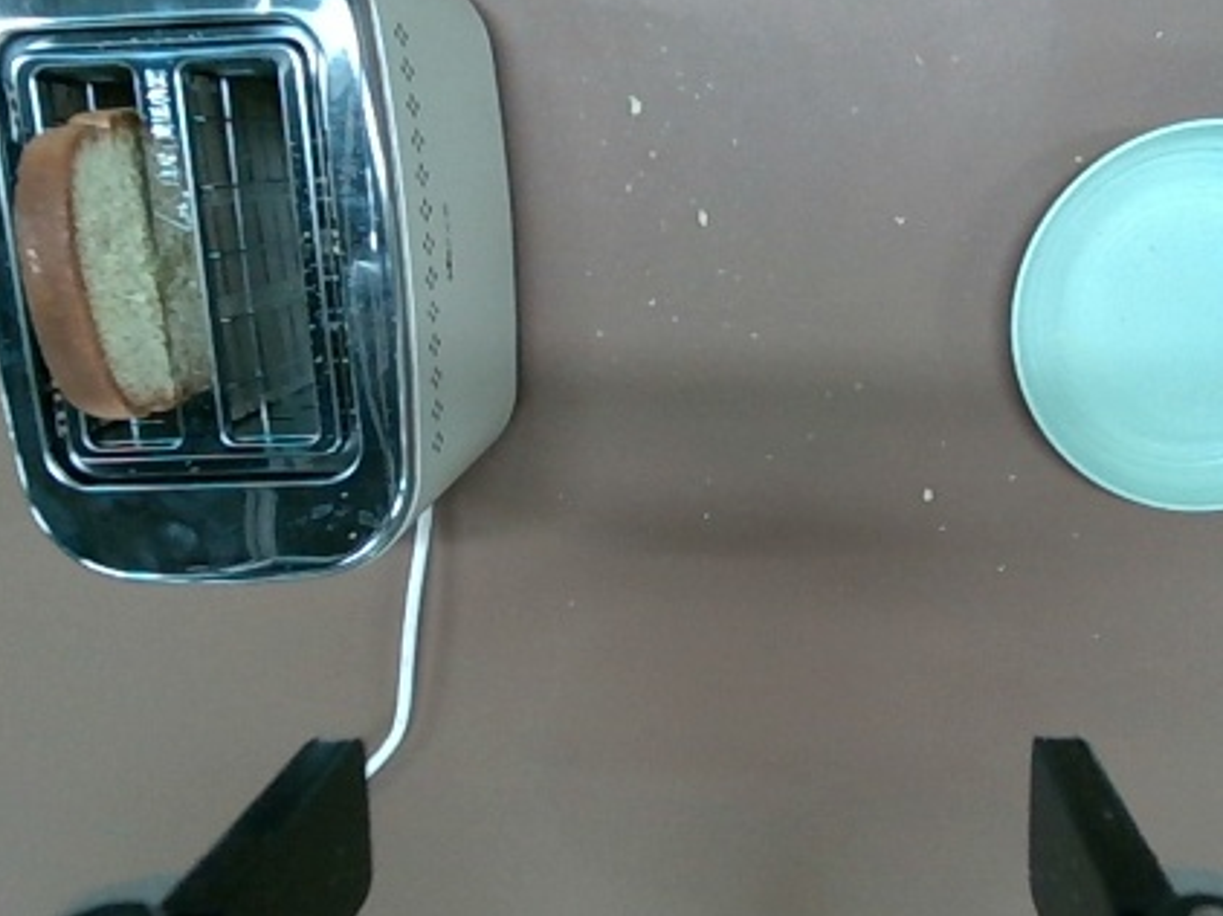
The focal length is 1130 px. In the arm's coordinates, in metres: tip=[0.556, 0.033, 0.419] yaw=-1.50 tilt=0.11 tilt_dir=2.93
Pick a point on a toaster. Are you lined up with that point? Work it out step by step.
Toaster: at (421, 210)
Going straight down, the gripper lands at: (780, 294)
Error right in the image ≈ -0.131 m
Error up in the image ≈ 0.059 m
Image right, in the arm's axes = (cos(yaw), sin(yaw)) = (cos(-1.50), sin(-1.50)) = (0.071, -0.997)
Image up, in the arm's axes = (-sin(yaw), cos(yaw)) = (0.997, 0.071)
Move = error right × image right + error up × image up = -0.131 × (0.071, -0.997) + 0.059 × (0.997, 0.071) = (0.050, 0.135) m
Goal = tip + move = (0.556, 0.033) + (0.050, 0.135) = (0.606, 0.168) m
Length of the move = √(0.050² + 0.135²) = 0.144 m
Lined up (within 0.02 m)? 0.144 ≥ 0.02, so no
